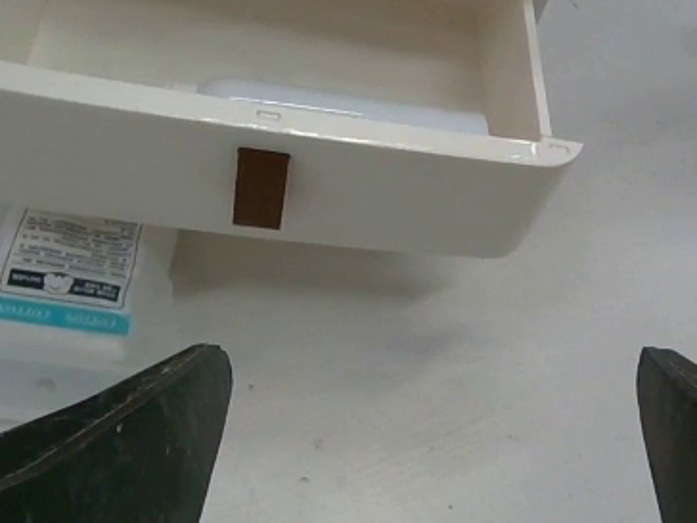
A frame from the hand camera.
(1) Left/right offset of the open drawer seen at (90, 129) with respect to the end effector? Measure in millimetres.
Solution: 136 left
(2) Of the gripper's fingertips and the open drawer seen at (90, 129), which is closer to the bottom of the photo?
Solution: the gripper's fingertips
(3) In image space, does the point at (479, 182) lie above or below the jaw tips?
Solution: above
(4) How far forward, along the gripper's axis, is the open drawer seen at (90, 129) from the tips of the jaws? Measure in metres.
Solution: 0.143
